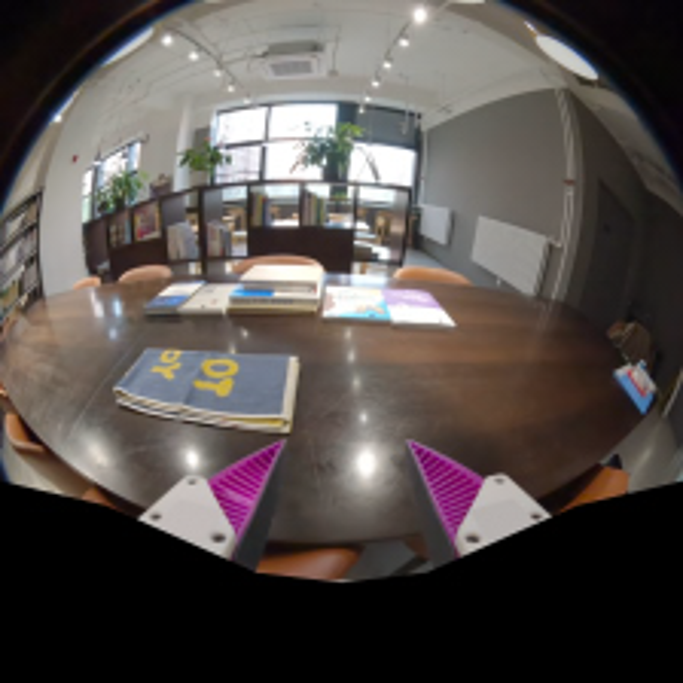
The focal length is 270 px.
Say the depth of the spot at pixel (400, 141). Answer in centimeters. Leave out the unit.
470.8

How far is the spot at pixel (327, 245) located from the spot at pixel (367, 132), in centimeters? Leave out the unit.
498.6

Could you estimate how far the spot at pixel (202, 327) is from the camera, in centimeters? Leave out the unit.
63.0

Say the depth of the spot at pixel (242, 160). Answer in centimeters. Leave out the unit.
481.8

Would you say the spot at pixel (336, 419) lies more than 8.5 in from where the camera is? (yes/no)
yes

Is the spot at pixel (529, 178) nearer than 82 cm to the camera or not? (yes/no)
no

